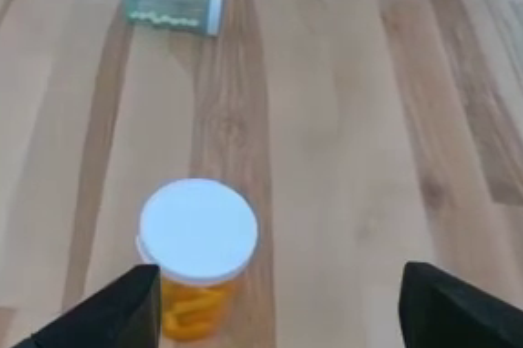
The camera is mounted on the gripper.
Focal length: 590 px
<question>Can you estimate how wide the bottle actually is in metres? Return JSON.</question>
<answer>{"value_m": 0.040}</answer>
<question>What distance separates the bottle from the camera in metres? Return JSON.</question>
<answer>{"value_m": 0.214}</answer>
